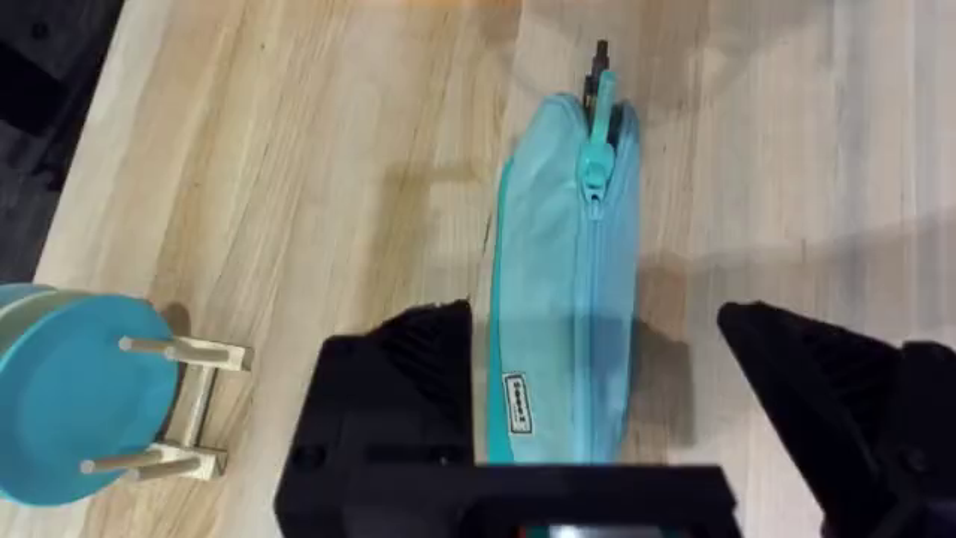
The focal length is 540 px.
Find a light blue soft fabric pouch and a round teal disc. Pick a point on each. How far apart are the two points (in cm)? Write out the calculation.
Light blue soft fabric pouch: at (565, 247), depth ≈ 28.5 cm
Round teal disc: at (87, 393), depth ≈ 29.6 cm
Difference across the image ≈ 27.0 cm
Depth difference = 29.6 − 28.5 = 1.1 cm
Distance = √(difference across the image² + depth difference²) = √(27.0² + 1.1²) = 27.0 cm
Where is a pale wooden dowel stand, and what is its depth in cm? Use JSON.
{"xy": [181, 350], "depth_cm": 32.9}
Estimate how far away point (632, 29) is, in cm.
40.3
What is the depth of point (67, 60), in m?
1.39
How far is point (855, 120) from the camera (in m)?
0.38
